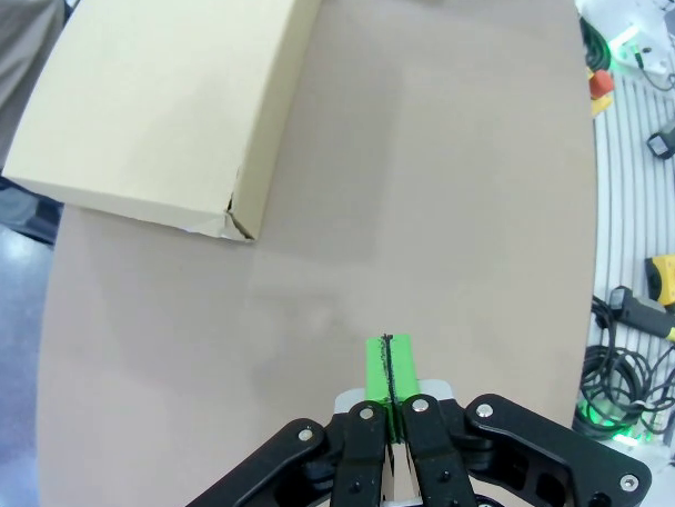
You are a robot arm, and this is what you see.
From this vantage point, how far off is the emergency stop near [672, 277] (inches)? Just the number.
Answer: 18.1
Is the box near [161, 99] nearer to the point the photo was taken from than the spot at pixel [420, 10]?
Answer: Yes.
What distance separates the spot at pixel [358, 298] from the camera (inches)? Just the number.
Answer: 14.8
